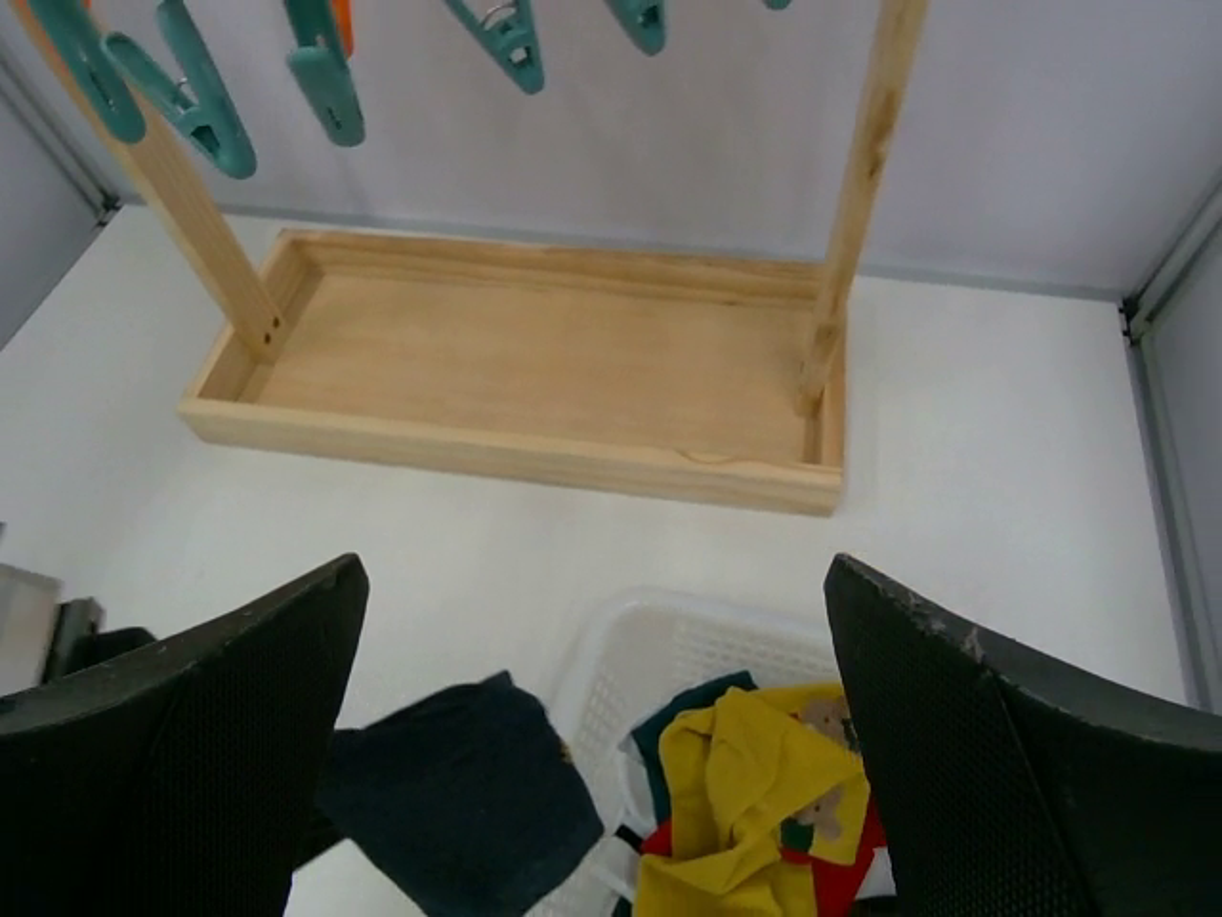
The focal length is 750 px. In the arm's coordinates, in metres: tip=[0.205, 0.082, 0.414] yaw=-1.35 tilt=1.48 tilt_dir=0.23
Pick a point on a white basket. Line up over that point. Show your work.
White basket: pixel (652, 644)
Where the gripper would land: (644, 843)
Gap right in the image: about 0.008 m
Gap up in the image: about 0.112 m
Image right, in the arm's axes = (cos(yaw), sin(yaw)) = (cos(-1.35), sin(-1.35)) = (0.219, -0.976)
Image up, in the arm's axes = (-sin(yaw), cos(yaw)) = (0.976, 0.219)
Move = gap right * image right + gap up * image up = 0.008 * (0.219, -0.976) + 0.112 * (0.976, 0.219) = (0.111, 0.017) m
New position = tip + move = (0.205, 0.082) + (0.111, 0.017) = (0.316, 0.099) m
Distance to move = sqrt(0.111^2 + 0.017^2) = 0.112 m
Already lined up (within 0.02 m)? 0.112 >= 0.02, so no
